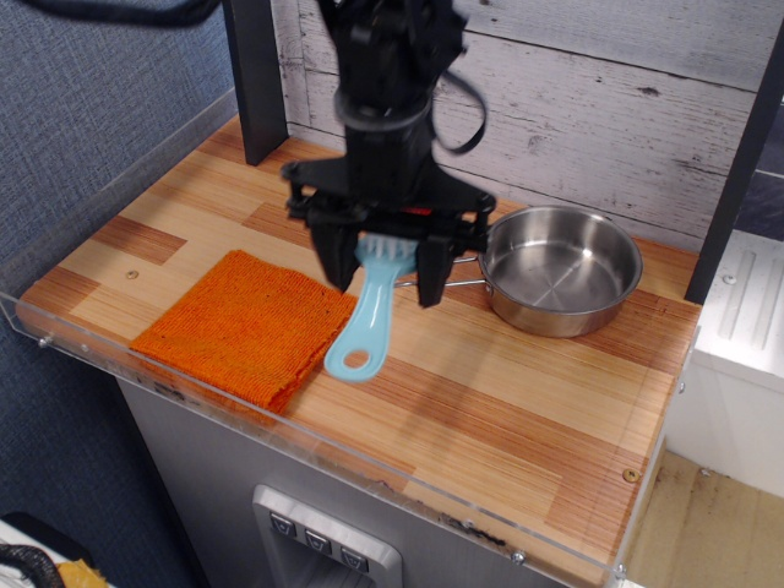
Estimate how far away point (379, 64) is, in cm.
28.6
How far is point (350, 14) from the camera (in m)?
0.290
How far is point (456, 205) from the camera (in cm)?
33.1
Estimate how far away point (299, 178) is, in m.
0.349
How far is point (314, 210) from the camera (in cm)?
35.4
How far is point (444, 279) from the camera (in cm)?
36.0
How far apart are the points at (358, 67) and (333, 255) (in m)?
0.104
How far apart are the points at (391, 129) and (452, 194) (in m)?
0.051
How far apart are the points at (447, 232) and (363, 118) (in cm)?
6.9
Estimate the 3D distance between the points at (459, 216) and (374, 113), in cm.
7.2
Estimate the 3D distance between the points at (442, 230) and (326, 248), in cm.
6.1
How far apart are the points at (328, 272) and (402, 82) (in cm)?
12.0
